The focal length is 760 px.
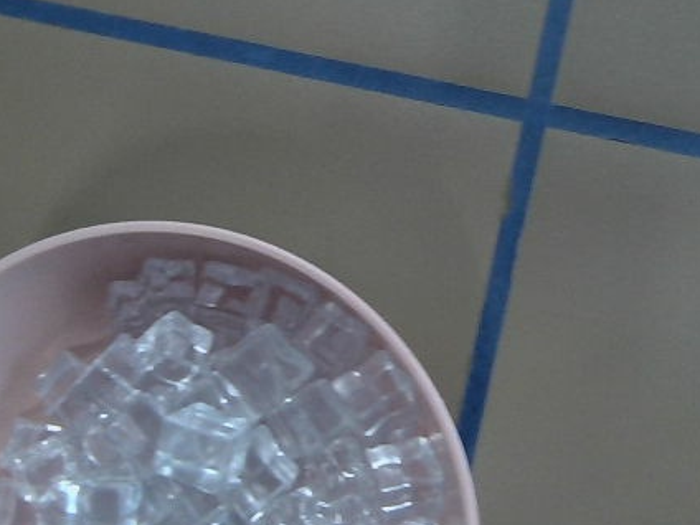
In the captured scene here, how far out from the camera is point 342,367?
27.8 cm

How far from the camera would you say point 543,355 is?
32.2cm

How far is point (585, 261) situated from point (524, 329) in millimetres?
39

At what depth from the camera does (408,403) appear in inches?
10.86

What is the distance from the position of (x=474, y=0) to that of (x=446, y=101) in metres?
0.04

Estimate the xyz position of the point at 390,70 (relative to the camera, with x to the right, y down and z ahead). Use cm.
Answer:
(1.7, -8.3, 32.5)

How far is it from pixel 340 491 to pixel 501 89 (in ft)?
0.57

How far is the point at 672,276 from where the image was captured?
314 millimetres

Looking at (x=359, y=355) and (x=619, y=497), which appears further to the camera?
(x=619, y=497)

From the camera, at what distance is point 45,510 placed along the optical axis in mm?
295

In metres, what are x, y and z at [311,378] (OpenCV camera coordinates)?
(-0.014, 0.042, 0.277)

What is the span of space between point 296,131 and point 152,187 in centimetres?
6.8

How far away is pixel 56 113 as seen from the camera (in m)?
0.34

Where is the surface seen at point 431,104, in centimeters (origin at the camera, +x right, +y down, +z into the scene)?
(3.5, -6.7, 32.3)

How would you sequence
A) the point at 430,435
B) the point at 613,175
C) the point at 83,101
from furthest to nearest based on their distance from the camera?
the point at 83,101 → the point at 613,175 → the point at 430,435

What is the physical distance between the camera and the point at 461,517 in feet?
0.80

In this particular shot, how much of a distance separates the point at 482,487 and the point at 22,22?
0.29m

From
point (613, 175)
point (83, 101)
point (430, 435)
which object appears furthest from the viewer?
point (83, 101)

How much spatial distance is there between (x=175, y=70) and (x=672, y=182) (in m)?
0.22

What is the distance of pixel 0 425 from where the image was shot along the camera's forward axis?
305 millimetres

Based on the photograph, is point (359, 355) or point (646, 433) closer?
point (359, 355)

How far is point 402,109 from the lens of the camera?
32.5 centimetres

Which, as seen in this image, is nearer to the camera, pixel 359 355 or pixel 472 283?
pixel 359 355
